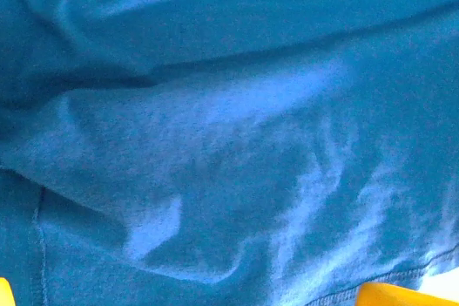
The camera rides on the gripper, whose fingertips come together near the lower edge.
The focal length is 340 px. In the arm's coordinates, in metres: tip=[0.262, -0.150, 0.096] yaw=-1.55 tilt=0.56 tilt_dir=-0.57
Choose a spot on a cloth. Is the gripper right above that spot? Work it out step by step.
Cloth: pixel (187, 151)
Spot straight below the gripper: (132, 245)
Error right in the image ≈ 0.029 m
Error up in the image ≈ 0.045 m
Image right, in the arm's axes = (cos(yaw), sin(yaw)) = (cos(-1.55), sin(-1.55)) = (0.021, -1.000)
Image up, in the arm's axes = (-sin(yaw), cos(yaw)) = (1.000, 0.021)
Move = error right * image right + error up * image up = 0.029 * (0.021, -1.000) + 0.045 * (1.000, 0.021) = (0.046, -0.028) m
Target = tip + move = (0.262, -0.150) + (0.046, -0.028) = (0.308, -0.178) m
Distance to move = sqrt(0.046^2 + (-0.028)^2) = 0.054 m
Lined up (within 0.02 m)? 0.054 >= 0.02, so no
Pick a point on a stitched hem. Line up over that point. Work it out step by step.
Stitched hem: pixel (349, 293)
Spot straight below the gripper: (132, 245)
Error right in the image ≈ 0.138 m
Error up in the image ≈ -0.041 m
Image right, in the arm's axes = (cos(yaw), sin(yaw)) = (cos(-1.55), sin(-1.55)) = (0.021, -1.000)
Image up, in the arm's axes = (-sin(yaw), cos(yaw)) = (1.000, 0.021)
Move = error right * image right + error up * image up = 0.138 * (0.021, -1.000) + (-0.041) * (1.000, 0.021) = (-0.038, -0.139) m
Target = tip + move = (0.262, -0.150) + (-0.038, -0.139) = (0.224, -0.289) m
Distance to move = sqrt((-0.038)^2 + (-0.139)^2) = 0.144 m
Already lined up (within 0.02 m)? 0.144 >= 0.02, so no
